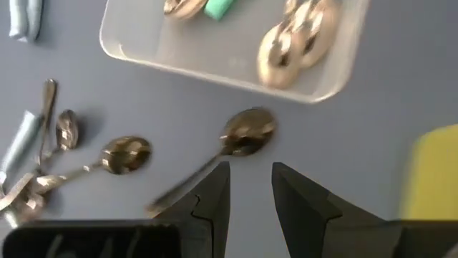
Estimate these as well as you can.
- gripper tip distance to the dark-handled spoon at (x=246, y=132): 11.1 centimetres
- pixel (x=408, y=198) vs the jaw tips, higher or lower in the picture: lower
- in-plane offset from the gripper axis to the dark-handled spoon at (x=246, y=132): right 0.4 centimetres, then down 2.1 centimetres
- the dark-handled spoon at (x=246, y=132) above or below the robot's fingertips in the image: above
